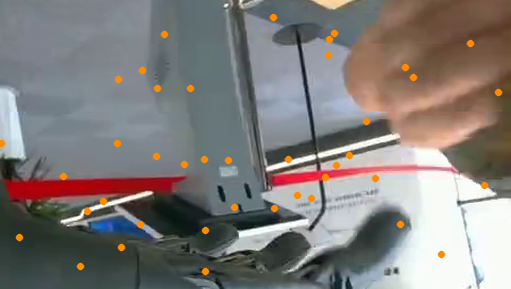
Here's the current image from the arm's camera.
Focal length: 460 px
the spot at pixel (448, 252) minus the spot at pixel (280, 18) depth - 267 cm
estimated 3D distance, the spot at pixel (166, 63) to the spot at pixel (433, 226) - 427 cm
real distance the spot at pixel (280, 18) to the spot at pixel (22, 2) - 117 cm
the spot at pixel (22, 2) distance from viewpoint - 190 cm
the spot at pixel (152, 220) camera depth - 121 cm
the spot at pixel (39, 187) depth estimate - 120 cm
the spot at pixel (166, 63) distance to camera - 139 cm
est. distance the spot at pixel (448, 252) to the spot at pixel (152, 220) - 463 cm
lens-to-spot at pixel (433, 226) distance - 488 cm
